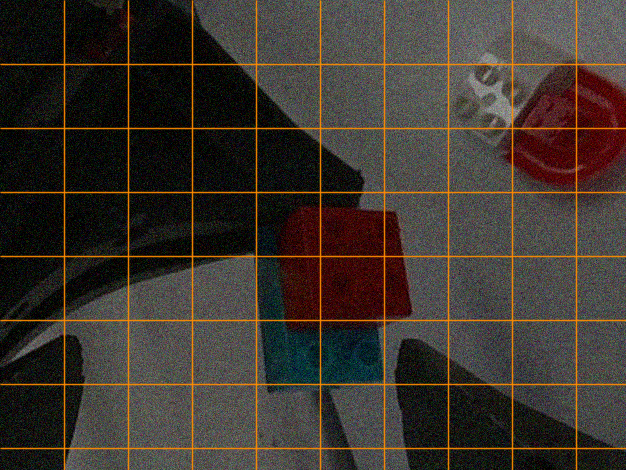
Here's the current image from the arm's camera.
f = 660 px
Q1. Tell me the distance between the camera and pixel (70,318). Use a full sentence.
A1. The estimated depth of pixel (70,318) from the camera is 22.1 inches.

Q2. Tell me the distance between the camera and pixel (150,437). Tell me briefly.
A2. The camera sees pixel (150,437) at a depth of 19.0 inches.

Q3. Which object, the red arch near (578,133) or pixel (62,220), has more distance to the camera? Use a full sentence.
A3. Looking at the red arch near (578,133) and pixel (62,220), the one further back is the red arch near (578,133).

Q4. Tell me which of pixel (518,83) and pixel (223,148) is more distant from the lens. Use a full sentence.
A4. Between pixel (518,83) and pixel (223,148), the object deeper in the scene is pixel (518,83).

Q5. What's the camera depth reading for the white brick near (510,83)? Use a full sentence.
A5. The range from the camera to the white brick near (510,83) is 11.4 inches.

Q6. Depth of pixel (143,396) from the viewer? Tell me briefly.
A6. The distance between the lens and pixel (143,396) is 19.3 inches.

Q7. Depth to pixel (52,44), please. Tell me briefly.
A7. Along the camera's viewing axis, pixel (52,44) is 6.1 inches out.

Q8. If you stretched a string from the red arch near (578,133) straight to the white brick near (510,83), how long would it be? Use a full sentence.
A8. The white brick near (510,83) lies at a distance from the red arch near (578,133) of about 1.4 inches.

